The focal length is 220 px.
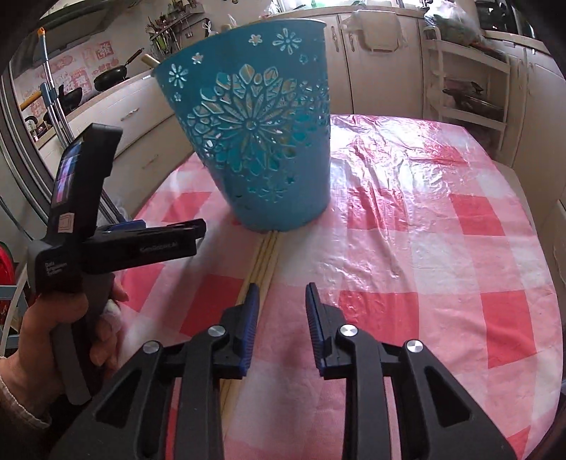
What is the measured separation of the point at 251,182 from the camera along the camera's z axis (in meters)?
0.15

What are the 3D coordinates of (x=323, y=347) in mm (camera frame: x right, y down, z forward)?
(15, 42, 75)

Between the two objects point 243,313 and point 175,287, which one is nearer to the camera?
point 243,313

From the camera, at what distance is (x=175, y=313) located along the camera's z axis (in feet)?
0.50

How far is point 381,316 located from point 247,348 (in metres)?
0.09

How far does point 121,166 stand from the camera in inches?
35.30

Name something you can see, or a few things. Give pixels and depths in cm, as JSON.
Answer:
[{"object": "basket", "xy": [262, 142], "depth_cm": 12.4}, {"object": "chopsticks", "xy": [266, 255], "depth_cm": 17.5}]

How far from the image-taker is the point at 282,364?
115mm

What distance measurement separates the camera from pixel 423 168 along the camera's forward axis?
0.20m

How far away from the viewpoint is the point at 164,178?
4.052 feet

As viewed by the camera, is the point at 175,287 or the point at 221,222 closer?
the point at 175,287

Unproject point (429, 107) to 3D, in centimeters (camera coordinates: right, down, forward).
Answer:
(65.9, -58.4, 68.0)

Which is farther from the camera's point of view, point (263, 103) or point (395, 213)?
point (395, 213)

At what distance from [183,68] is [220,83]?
0.98 inches

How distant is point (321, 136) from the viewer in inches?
5.52

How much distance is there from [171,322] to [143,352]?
0.324ft

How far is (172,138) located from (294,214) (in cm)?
142.2

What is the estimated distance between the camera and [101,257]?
9.3 centimetres
